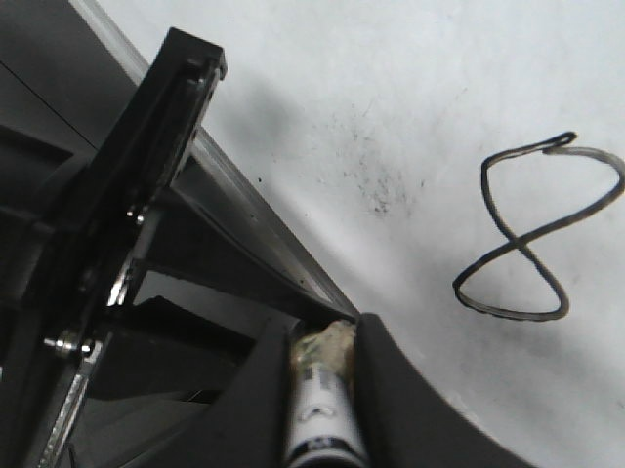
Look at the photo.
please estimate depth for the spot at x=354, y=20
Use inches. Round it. 8 inches
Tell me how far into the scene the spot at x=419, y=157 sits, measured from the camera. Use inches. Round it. 8 inches
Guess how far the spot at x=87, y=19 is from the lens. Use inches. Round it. 14 inches
